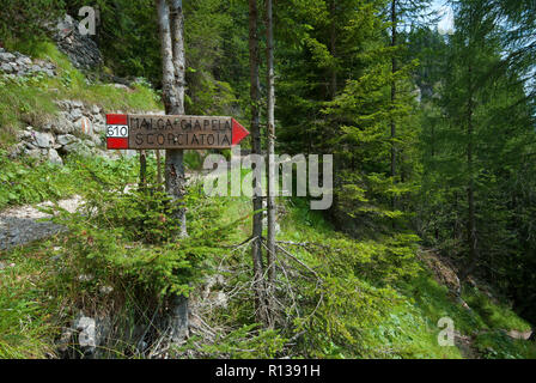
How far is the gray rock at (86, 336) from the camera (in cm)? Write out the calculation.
Edge pixels: (84, 315), (86, 353)
Actual size ≈ 29.5 cm
Size in pixels = √((86 − 84)² + (353 − 315)²) = 38 px
Focal length ≈ 290 px
Depth = focal length × actual size / size in pixels = 290 × 29.5 / 38 = 225.1 cm
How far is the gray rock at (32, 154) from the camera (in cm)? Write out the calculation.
Edge pixels: (24, 153), (40, 154)
Actual size ≈ 32.1 cm
Size in pixels = √((40 − 24)² + (154 − 153)²) = 16 px
Depth = focal length × actual size / size in pixels = 290 × 32.1 / 16 = 581.8 cm
